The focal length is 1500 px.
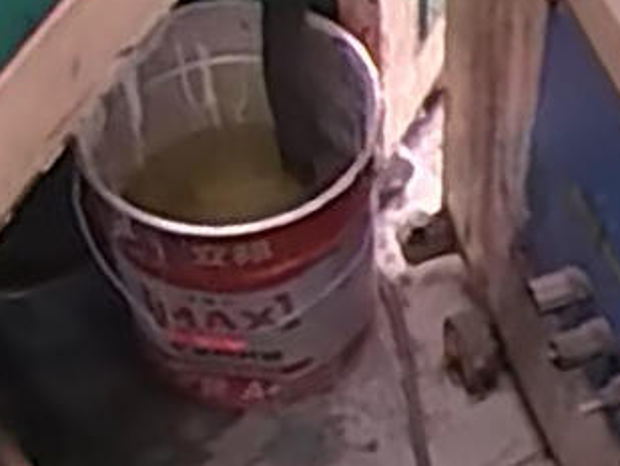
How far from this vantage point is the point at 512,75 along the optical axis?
4.405 feet

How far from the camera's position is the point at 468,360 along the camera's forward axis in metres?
1.649

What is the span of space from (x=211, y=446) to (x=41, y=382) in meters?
0.221

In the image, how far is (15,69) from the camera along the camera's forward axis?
927 mm

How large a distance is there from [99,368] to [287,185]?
0.994 ft

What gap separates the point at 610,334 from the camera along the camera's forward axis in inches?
48.69

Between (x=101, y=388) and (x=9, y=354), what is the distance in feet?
0.416

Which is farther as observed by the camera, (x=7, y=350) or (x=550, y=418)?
(x=7, y=350)

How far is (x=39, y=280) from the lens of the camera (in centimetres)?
174.0

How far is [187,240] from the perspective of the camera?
145.4 centimetres

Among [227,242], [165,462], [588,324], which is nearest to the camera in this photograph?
[588,324]

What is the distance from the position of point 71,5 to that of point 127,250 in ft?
1.882

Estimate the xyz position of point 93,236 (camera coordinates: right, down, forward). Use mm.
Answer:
(-221, 3, 1545)

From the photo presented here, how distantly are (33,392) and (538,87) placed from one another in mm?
734

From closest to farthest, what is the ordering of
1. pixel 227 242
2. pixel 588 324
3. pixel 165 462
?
pixel 588 324
pixel 227 242
pixel 165 462

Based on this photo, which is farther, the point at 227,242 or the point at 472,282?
the point at 472,282

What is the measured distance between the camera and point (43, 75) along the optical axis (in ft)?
3.151

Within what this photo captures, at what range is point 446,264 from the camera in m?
1.727

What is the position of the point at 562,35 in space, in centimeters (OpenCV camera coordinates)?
(20.1, -15.7, 118.2)

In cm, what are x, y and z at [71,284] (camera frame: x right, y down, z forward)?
(-27.5, 5.9, 174.4)

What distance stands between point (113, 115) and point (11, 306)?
284mm

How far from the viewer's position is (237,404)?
5.518 ft
